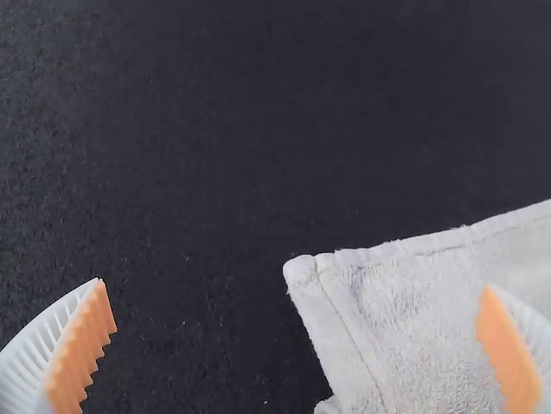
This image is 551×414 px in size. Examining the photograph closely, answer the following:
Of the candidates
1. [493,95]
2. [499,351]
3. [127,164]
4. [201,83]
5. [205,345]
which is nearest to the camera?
[499,351]

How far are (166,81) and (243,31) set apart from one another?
5.9 cm

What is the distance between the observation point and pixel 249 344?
0.186 metres

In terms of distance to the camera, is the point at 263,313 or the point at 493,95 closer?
the point at 263,313

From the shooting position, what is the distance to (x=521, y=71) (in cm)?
28.5

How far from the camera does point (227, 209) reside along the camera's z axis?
213mm

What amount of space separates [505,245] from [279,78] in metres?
0.149

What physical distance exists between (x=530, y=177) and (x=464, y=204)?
5.6 cm

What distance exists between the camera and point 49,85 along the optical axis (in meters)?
0.236

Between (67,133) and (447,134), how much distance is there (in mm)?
205

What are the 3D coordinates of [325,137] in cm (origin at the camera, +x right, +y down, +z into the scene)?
(2.5, -3.5, 23.6)

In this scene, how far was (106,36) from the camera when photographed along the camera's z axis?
0.257 m

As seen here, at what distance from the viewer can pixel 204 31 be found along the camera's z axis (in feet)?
0.865

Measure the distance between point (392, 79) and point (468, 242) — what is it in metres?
0.105

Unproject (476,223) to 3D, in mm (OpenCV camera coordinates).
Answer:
(100, 8, 222)

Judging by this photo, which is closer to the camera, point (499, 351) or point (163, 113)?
point (499, 351)

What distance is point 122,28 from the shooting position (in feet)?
0.856

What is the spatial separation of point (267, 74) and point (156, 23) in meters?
0.082

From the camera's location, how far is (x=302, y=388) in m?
0.180

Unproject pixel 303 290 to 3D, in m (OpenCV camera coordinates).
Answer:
(0.011, 0.035, 0.198)

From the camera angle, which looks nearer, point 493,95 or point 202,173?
point 202,173

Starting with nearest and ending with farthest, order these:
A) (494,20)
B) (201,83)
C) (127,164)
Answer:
(127,164)
(201,83)
(494,20)

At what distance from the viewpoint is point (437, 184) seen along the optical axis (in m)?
0.231
